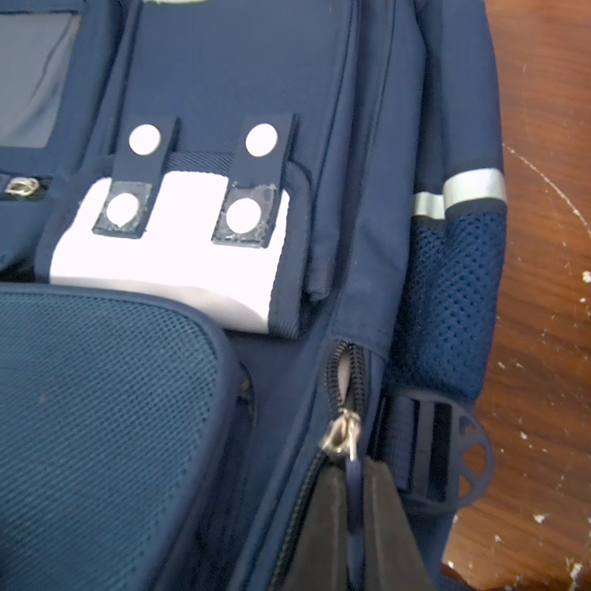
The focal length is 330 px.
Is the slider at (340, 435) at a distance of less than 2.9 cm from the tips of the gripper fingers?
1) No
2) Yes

2

